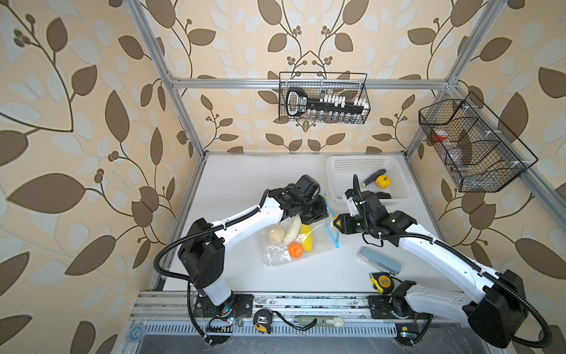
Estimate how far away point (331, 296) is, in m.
0.783
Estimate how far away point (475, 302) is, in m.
0.435
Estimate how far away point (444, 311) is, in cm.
53.2
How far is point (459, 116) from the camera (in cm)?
84.9
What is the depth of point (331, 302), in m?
0.771
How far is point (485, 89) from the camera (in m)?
0.782
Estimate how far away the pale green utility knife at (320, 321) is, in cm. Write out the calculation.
Edges: (297, 321), (344, 321)
Real span ≈ 15.4 cm
Span in the image = 344 - 297 = 47 px
Focal length ≈ 220 px
Distance = focal length × real span / span in the image = 220 × 15.4 / 47 = 72.1 cm
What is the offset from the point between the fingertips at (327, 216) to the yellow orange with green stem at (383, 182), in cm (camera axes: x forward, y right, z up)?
23.0, 30.3, 12.0
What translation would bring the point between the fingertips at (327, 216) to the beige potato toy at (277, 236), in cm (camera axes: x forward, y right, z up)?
7.3, -18.9, -9.2
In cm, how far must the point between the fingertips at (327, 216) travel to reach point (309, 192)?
20.0
